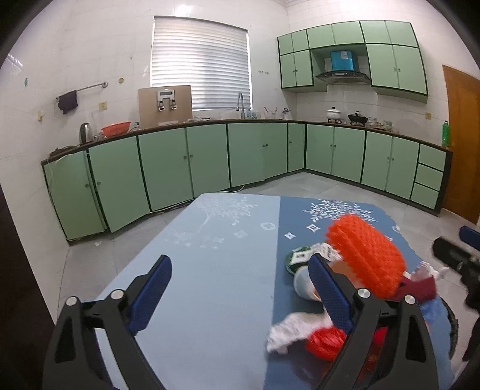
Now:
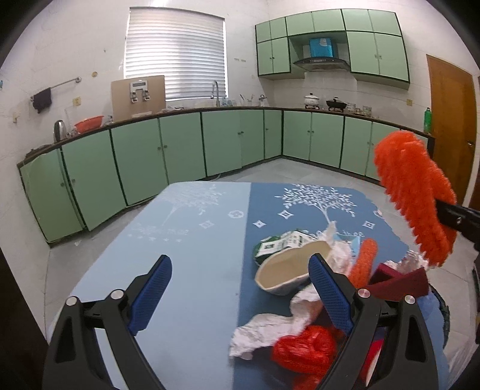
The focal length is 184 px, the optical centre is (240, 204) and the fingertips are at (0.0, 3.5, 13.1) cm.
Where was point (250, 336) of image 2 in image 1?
[286, 332]
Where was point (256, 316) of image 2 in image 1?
[289, 315]
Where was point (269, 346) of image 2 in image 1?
[305, 339]
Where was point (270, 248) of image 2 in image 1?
[301, 257]
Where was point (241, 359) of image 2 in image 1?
[277, 354]
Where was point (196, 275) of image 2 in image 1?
[233, 279]
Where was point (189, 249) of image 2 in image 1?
[224, 255]
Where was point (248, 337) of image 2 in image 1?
[284, 333]
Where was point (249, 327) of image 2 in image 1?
[284, 324]
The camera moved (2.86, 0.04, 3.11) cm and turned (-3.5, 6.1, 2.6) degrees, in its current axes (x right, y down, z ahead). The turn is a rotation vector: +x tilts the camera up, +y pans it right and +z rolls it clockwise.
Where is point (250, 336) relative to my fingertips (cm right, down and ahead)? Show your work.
Match in image 1: (286, 332)
Lens distortion: too large to triangulate
Estimated depth ≈ 14.2 cm
Right of the camera ≈ 1.0 cm
Down from the camera ≈ 12.6 cm
From the fingertips = (right, down, depth) - fingertips = (1.0, 12.6, 14.2) - (0.0, 3.5, 13.1) = (1.0, 9.1, 1.1) cm
Between the fingers? no
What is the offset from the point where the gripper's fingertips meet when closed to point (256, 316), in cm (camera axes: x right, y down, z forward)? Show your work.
Match in image 1: (289, 315)
Lens distortion: too large to triangulate
Estimated depth ≈ 16.7 cm
Right of the camera ≈ 1.7 cm
Down from the camera ≈ 11.8 cm
From the fingertips = (right, down, depth) - fingertips = (1.7, 11.8, 16.7) - (0.0, 3.5, 13.1) = (1.7, 8.3, 3.6) cm
Between the fingers? no
